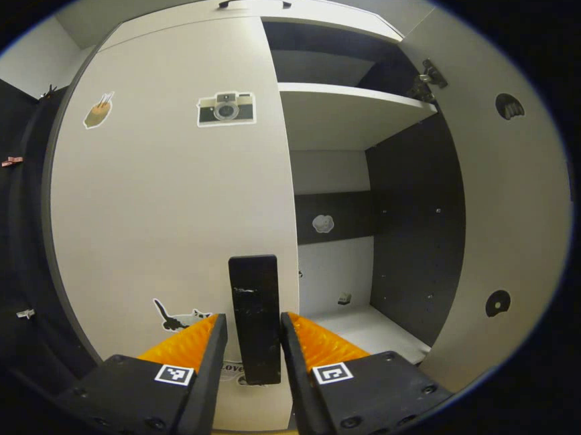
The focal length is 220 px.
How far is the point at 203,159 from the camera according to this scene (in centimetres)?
15.8

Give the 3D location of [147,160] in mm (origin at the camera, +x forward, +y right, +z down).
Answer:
(148, -118, -56)

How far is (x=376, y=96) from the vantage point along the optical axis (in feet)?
0.754

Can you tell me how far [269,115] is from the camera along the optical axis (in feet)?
0.552

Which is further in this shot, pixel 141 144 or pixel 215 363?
pixel 141 144

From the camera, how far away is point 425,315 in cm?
30.1

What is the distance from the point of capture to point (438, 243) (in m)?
0.290

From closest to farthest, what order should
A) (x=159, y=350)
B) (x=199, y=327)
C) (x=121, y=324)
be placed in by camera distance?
(x=159, y=350), (x=199, y=327), (x=121, y=324)

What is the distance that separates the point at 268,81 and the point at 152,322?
0.284 m

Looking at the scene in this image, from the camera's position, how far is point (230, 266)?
0.418 feet

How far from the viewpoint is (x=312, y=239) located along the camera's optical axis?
1.675 feet

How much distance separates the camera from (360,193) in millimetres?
519

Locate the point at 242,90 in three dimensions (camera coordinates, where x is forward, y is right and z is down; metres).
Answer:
(0.163, -0.038, -0.133)

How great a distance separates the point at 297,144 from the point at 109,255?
40.5 centimetres

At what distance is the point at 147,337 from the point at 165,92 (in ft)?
0.912

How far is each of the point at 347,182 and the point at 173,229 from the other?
1.446 ft

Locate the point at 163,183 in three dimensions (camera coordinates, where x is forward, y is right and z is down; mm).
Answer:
(152, -101, -32)

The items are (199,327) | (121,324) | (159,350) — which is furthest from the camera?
(121,324)

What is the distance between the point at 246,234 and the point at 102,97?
0.236m

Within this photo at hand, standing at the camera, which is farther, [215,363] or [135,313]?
[135,313]

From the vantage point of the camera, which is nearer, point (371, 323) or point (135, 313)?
point (135, 313)

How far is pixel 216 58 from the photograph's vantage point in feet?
0.514

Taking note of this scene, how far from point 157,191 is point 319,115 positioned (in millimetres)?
255
